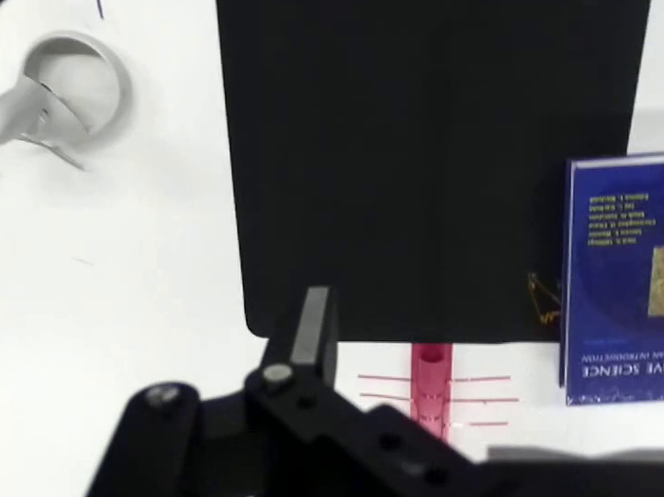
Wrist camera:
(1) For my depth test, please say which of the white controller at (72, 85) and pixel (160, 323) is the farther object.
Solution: pixel (160, 323)
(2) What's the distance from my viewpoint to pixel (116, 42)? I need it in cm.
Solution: 57.4 centimetres
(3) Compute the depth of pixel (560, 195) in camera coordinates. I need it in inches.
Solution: 22.9 inches
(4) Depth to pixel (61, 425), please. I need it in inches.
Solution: 29.9 inches
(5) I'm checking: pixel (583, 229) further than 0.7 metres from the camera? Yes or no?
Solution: no
